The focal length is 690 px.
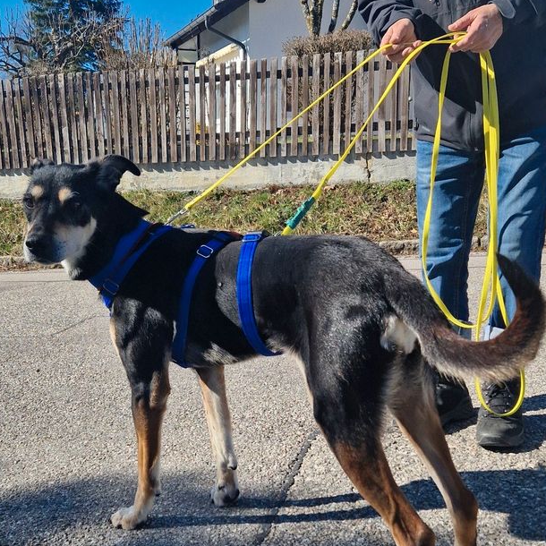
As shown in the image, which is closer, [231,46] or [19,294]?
[19,294]

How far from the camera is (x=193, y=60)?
3183cm

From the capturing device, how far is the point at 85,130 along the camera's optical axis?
40.1ft

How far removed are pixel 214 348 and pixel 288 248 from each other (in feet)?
1.72

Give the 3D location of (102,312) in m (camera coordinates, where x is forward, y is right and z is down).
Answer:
(6.60, -1.63, 0.38)

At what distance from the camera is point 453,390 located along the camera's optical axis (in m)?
3.51

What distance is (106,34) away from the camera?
21.0m

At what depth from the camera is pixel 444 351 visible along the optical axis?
206 centimetres

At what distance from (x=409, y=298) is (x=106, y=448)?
199cm

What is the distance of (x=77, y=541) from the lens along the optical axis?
2.58 meters

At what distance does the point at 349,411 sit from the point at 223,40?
28823 millimetres

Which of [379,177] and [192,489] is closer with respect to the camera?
[192,489]

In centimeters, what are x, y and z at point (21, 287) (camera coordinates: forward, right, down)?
(827, -302, 18)

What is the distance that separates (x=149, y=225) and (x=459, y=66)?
5.29 feet

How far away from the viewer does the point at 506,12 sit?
2.96 metres

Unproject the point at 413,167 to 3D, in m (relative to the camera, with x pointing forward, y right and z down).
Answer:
(10.67, 2.11, -1.56)

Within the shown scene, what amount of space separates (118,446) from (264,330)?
1.45 m

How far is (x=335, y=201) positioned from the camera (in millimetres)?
10324

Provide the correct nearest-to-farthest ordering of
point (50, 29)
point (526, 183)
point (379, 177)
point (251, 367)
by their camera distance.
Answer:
point (526, 183), point (251, 367), point (379, 177), point (50, 29)

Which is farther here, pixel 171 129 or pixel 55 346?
pixel 171 129

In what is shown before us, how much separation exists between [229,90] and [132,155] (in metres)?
1.97

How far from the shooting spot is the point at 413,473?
302 cm

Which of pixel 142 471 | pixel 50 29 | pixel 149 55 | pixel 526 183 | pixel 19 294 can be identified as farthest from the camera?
pixel 50 29
